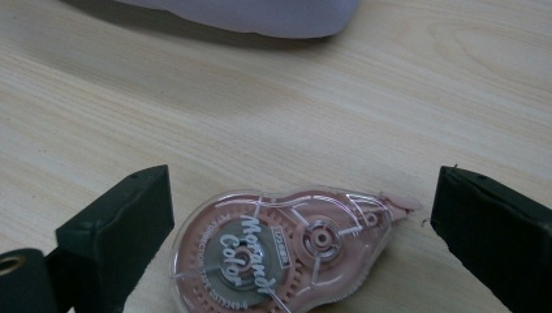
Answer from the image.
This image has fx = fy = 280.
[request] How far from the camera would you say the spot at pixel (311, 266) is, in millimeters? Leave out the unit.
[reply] 101
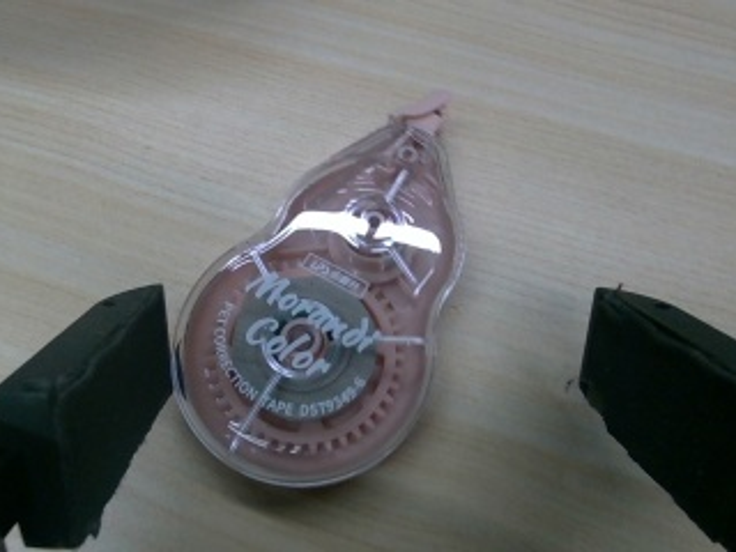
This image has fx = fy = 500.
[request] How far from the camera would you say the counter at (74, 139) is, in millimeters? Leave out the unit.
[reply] 127
